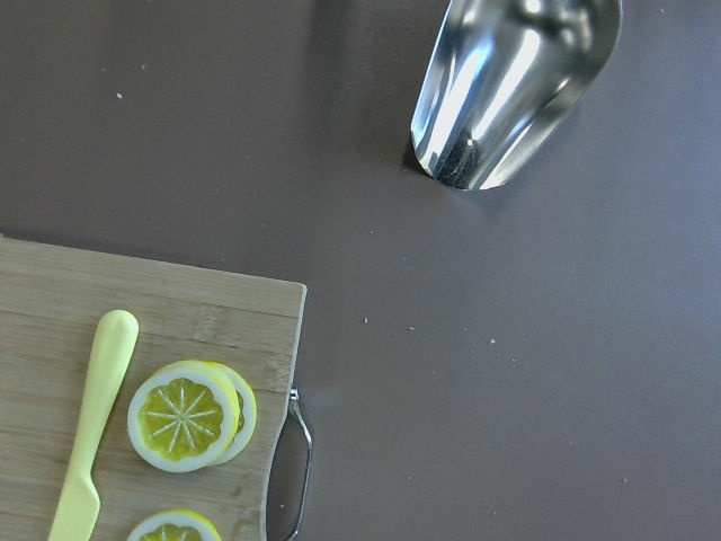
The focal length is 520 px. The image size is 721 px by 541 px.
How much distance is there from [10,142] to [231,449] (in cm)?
22.9

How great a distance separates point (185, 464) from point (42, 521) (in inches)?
3.55

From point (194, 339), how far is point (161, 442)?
5.8 cm

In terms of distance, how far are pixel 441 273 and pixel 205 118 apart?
17.6 centimetres

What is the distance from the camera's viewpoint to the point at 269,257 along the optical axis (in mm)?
323

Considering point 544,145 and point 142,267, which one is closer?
point 142,267

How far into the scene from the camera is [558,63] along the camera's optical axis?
317 millimetres

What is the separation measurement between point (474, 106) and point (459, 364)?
15.8cm

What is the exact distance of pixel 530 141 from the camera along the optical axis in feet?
1.05

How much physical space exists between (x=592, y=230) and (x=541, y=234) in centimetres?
3.3

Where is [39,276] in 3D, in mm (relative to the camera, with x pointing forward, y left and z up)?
(299, 185, -5)

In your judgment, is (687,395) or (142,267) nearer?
(142,267)

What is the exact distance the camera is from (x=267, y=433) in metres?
0.30

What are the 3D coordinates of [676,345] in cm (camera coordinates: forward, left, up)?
(33.4, -20.2, -4.9)

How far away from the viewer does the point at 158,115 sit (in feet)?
1.06

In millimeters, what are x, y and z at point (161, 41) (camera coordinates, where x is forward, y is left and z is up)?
(325, 125, 142)

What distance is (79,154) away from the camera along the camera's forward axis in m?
0.32

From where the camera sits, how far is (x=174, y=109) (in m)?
0.32

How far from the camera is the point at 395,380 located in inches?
12.77

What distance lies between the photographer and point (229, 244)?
32.2 cm
